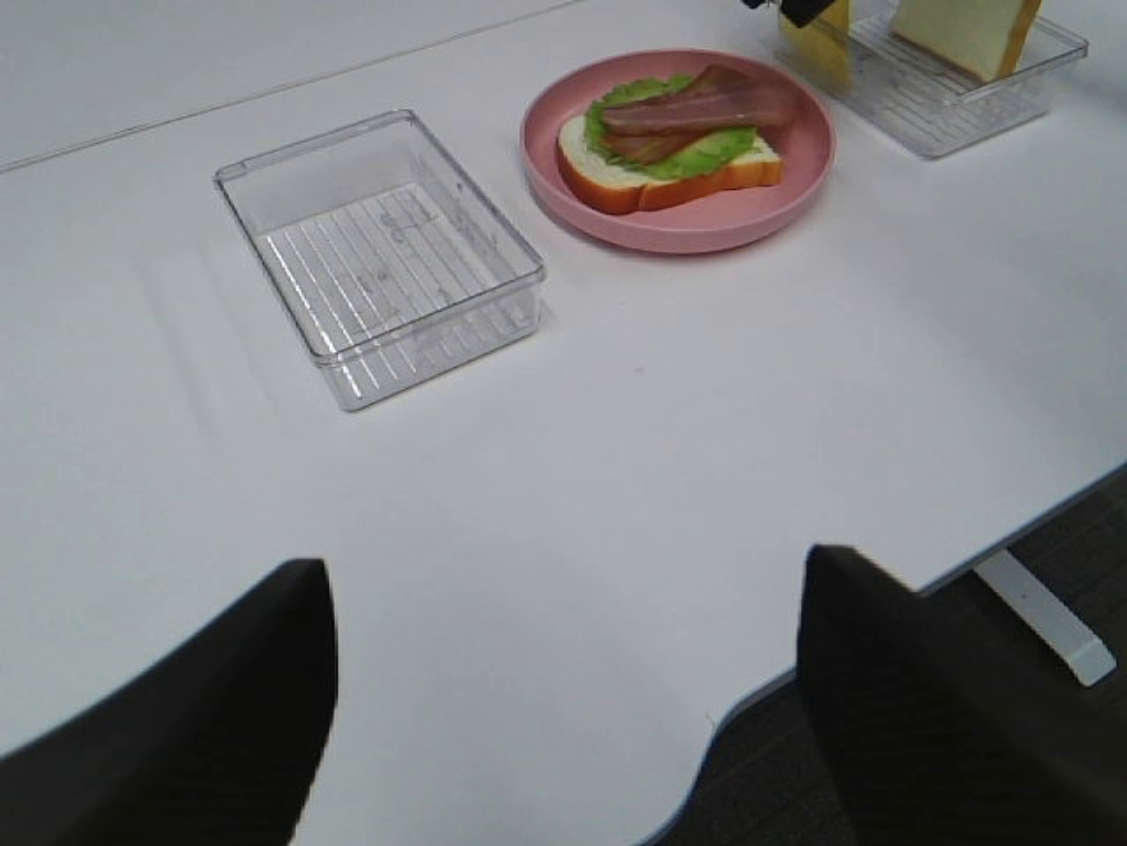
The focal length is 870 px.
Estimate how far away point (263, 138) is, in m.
0.646
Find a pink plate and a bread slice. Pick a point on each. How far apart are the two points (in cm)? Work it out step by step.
Pink plate: pixel (729, 219), depth ≈ 56.3 cm
Bread slice: pixel (979, 36), depth ≈ 64.4 cm
Gap across the image ≈ 24.8 cm
Depth gap = 64.4 − 56.3 = 8.1 cm
Distance = √(gap across the image² + depth gap²) = √(24.8² + 8.1²) = 26.1 cm
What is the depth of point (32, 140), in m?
0.650
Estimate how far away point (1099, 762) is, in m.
0.068
